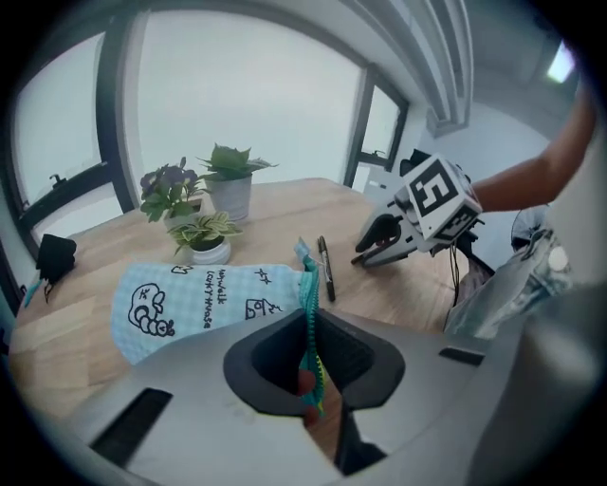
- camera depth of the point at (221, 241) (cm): 18.4
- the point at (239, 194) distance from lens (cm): 27.3
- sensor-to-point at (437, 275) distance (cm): 24.7
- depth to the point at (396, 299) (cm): 19.4
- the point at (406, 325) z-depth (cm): 16.0
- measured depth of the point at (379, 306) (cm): 18.4
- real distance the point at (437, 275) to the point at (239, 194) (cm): 46.7
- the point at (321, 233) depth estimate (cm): 31.3
